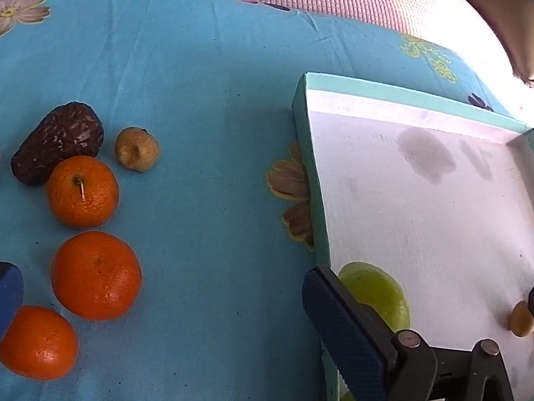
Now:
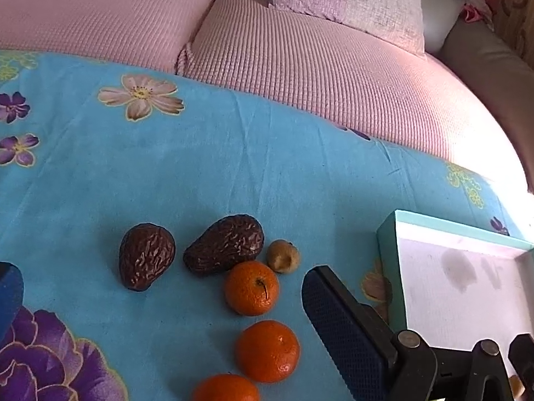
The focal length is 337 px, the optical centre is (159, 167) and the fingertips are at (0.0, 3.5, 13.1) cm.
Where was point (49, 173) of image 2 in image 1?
out of view
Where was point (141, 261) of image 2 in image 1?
out of view
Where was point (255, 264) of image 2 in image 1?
[77, 158]
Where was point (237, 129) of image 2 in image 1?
[104, 20]
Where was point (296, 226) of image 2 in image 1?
[166, 111]
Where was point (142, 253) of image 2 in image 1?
out of view
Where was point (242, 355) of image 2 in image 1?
[52, 279]
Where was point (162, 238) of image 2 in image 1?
out of view
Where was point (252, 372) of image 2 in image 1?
[65, 303]
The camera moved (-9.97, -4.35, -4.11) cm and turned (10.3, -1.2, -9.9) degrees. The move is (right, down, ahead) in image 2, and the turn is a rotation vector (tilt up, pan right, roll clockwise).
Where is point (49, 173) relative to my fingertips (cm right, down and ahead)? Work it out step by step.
Match in image 1: out of view, so can't triangulate
Estimated depth: about 26.4 cm
Right of the camera: about -9.0 cm
Down from the camera: about 0.5 cm
Offset = (right, down, depth) - fingertips = (-9.0, 0.5, 26.4) - (0.0, 3.5, 13.1) = (-9.0, -3.0, 13.3) cm
Between the fingers? no
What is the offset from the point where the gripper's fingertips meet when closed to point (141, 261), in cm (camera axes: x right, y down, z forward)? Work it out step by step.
Match in image 1: out of view, so can't triangulate
Estimated depth: about 20.1 cm
Right of the camera: about -1.2 cm
Down from the camera: about 5.8 cm
Offset = (right, down, depth) - fingertips = (-1.2, 5.8, 20.1) - (0.0, 3.5, 13.1) = (-1.2, 2.3, 7.0) cm
Between the fingers? no
